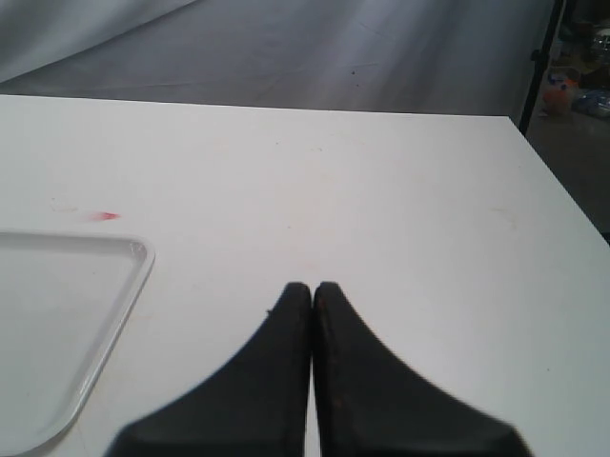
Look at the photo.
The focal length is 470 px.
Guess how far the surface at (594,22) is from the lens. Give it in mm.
2769
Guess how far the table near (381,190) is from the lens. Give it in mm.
507
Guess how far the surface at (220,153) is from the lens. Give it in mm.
565
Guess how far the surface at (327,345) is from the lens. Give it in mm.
86
